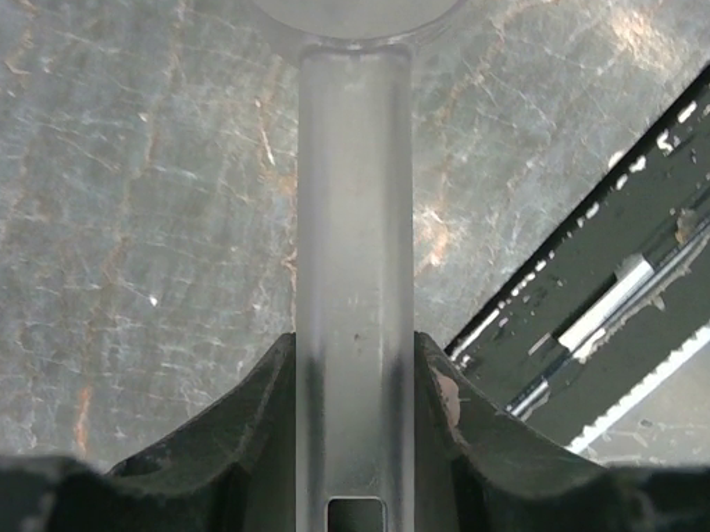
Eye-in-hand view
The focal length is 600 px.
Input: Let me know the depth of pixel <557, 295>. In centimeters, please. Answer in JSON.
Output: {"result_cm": 35.3}
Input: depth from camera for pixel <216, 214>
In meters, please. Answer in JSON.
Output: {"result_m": 0.321}
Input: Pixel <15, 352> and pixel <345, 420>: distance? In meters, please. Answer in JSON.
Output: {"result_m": 0.312}
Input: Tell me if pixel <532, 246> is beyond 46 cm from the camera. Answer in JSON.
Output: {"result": false}
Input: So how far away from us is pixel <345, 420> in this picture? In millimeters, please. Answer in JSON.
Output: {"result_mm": 119}
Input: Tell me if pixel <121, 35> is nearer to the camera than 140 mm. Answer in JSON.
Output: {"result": false}
